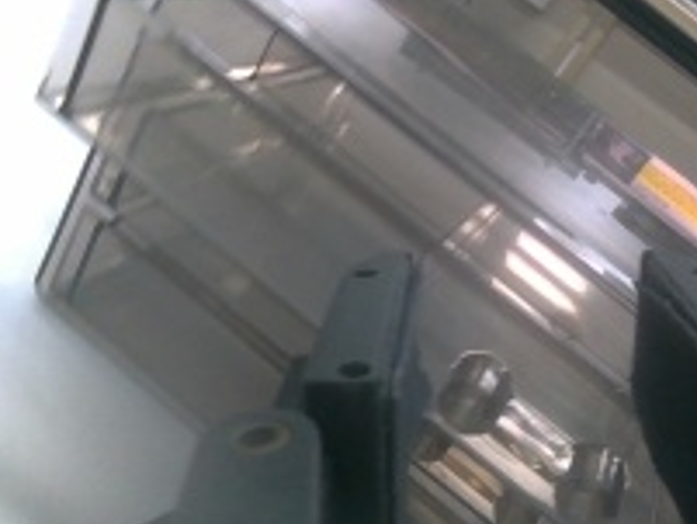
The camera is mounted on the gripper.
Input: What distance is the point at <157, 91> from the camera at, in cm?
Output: roughly 15.0 cm
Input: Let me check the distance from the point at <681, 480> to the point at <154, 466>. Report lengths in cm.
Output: roughly 14.1 cm
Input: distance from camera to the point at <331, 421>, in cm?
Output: roughly 7.6 cm
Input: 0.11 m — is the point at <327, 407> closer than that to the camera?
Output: yes
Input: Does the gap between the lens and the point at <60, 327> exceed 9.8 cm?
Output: yes
